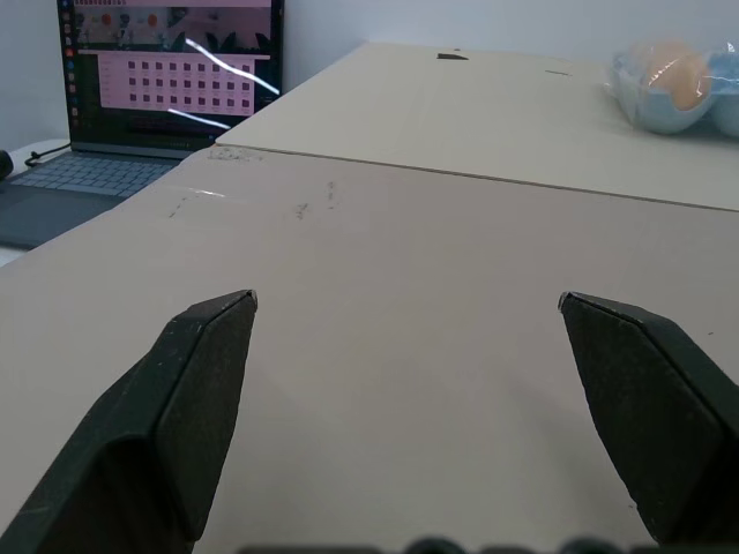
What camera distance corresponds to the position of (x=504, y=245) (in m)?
0.197

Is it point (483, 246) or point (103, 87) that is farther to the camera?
point (103, 87)

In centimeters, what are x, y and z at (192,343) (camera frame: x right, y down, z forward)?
(-2.7, 1.0, 7.0)

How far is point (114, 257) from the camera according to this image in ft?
0.597

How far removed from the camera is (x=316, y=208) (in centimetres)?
22.4

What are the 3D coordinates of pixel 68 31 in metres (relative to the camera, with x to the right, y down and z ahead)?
(-0.416, -0.343, 0.623)

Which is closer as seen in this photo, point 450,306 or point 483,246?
point 450,306

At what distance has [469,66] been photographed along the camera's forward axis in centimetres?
52.3

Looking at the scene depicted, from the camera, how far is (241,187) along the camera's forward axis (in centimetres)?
24.2

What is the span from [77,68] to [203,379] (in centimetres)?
76.1

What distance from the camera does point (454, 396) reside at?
12.5 cm

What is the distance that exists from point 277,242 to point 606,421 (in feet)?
0.480

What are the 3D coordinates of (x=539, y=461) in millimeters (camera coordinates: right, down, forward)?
(39, 42, 103)

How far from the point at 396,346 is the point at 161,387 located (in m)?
0.089

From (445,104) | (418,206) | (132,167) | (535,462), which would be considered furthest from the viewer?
(132,167)

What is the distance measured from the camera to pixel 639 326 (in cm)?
7.7

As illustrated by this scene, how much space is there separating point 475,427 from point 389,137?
23.7 centimetres

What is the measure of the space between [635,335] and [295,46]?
654 mm

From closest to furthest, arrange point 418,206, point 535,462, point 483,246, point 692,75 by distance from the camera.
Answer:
point 535,462, point 483,246, point 418,206, point 692,75

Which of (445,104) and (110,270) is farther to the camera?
(445,104)

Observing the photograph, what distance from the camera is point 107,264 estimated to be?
0.178m

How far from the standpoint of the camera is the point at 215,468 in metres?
0.075

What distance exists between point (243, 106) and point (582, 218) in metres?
0.533
